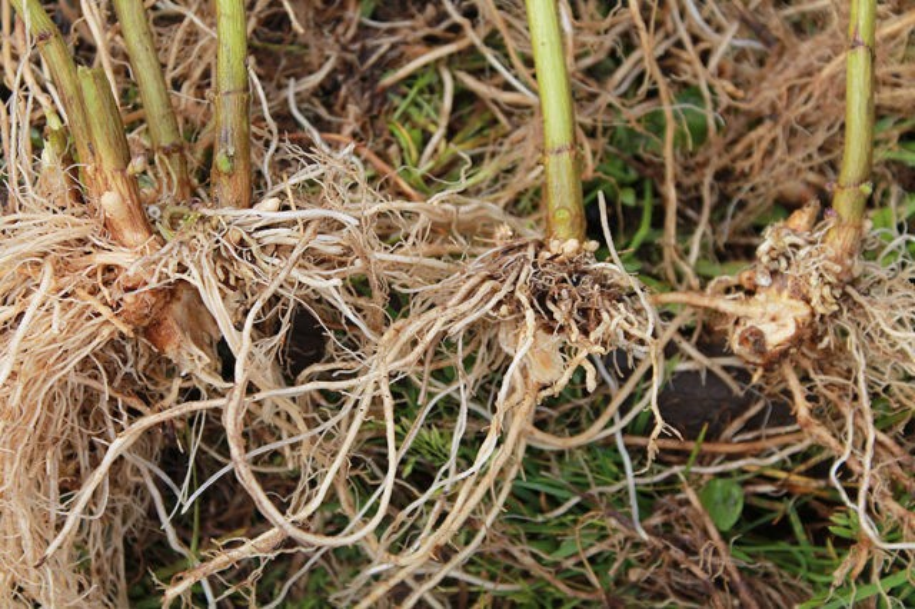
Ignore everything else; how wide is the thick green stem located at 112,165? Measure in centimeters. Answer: 1.4
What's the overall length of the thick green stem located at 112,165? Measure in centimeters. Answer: 5.8
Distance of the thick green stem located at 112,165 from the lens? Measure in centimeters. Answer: 43.5
